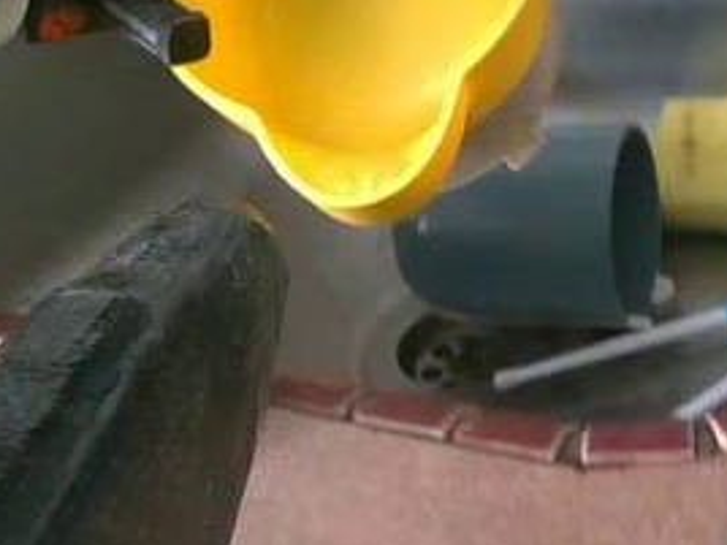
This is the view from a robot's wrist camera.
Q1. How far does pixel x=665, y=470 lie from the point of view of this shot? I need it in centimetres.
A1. 16.6 cm.

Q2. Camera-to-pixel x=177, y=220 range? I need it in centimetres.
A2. 9.5 cm.

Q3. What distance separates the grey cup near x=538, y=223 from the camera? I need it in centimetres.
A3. 38.8 cm.

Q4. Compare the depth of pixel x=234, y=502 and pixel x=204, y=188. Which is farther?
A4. Pixel x=204, y=188.

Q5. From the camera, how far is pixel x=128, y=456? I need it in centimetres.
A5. 7.1 cm.

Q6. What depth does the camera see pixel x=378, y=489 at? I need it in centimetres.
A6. 18.0 cm.

